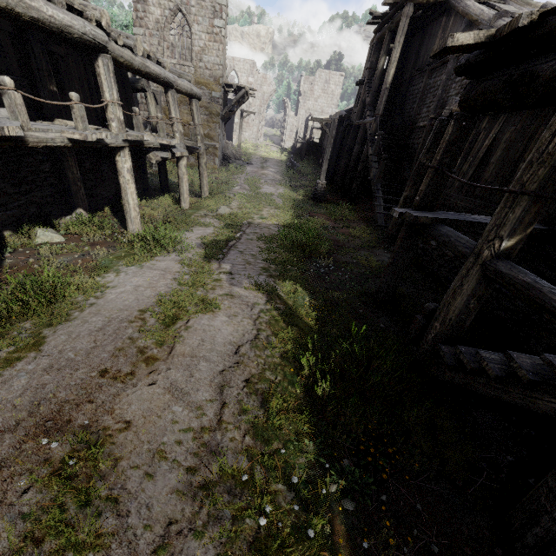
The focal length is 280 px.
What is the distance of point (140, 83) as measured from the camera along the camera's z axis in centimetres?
1291

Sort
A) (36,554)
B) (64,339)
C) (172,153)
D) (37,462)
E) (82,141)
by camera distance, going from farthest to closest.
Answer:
(172,153), (82,141), (64,339), (37,462), (36,554)

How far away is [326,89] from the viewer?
41.7 m

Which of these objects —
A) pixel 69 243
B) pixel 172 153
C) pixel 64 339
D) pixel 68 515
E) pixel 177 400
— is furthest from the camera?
pixel 172 153

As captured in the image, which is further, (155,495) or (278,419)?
(278,419)

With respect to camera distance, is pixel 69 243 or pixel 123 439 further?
pixel 69 243

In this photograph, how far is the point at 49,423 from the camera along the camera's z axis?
116 inches

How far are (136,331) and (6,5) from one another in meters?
6.10

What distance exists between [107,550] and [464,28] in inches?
774

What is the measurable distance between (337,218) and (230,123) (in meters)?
36.8

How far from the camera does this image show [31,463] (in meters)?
2.60

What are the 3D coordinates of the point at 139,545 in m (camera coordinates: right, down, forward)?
(-1.09, 2.10, 2.19)

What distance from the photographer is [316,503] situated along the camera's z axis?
2.76m

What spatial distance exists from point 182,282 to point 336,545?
498cm

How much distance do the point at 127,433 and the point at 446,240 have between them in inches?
203

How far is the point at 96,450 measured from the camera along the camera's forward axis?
269cm

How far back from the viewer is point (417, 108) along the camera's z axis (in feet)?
52.1

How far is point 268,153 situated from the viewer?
1459 inches

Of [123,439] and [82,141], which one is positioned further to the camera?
[82,141]

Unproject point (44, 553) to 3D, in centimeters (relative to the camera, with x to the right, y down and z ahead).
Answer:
(-174, 206, 208)

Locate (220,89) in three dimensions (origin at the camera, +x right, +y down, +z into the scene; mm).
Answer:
(-4341, -14199, 20891)

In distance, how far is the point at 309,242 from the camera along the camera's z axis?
30.1 ft

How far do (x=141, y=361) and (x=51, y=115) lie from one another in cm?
824
